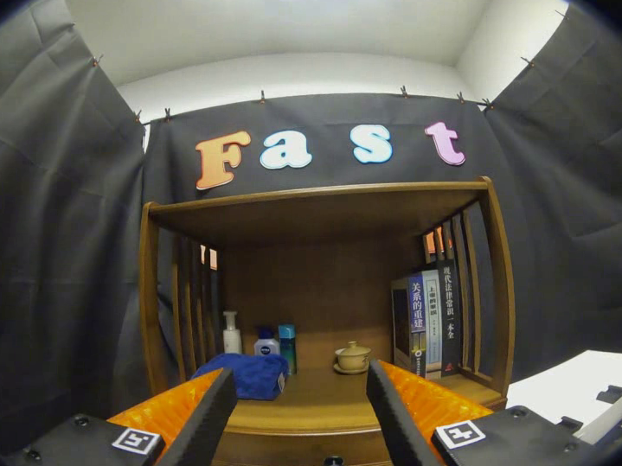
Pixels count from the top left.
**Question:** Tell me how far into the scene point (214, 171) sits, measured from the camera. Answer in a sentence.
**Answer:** The camera is 123.8 centimetres from point (214, 171).

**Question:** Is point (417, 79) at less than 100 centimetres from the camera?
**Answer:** no

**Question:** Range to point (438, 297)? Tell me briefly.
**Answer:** Around 51.5 centimetres.

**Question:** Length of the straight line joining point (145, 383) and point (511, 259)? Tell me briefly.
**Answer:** Approximately 177.2 centimetres.

